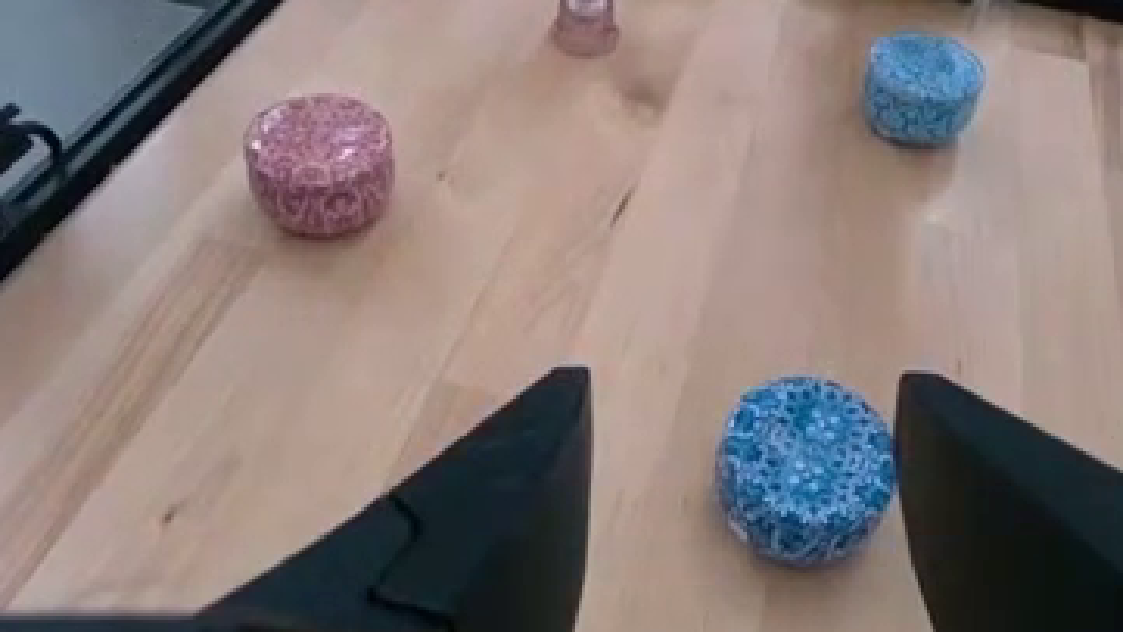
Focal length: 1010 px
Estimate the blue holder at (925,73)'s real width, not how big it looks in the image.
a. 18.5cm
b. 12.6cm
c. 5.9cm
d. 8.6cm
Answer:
c
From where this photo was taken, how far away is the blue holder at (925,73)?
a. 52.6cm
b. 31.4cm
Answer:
a
